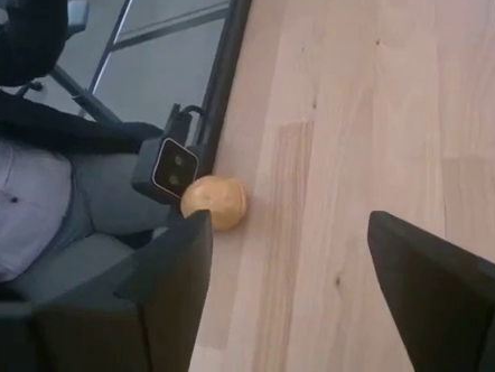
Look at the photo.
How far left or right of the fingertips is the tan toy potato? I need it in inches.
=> 1.8 left
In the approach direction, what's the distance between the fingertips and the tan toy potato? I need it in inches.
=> 6.1
